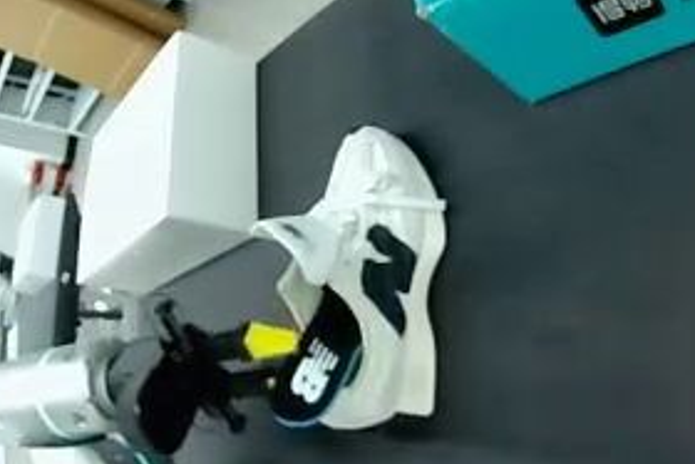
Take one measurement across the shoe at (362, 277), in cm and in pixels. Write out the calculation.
True size ~ 14.2 cm
Edge pixels: (278, 287), (436, 269)
Size in pixels = sqrt((436 - 278)**2 + (287 - 269)**2) = 159 px
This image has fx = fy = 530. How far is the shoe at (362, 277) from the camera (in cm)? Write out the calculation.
Depth = focal length * true size / size in pixels = 530 * 14.2 / 159 = 47.3 cm
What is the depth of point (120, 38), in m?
3.119
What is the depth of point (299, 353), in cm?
41.0
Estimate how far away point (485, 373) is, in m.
0.418
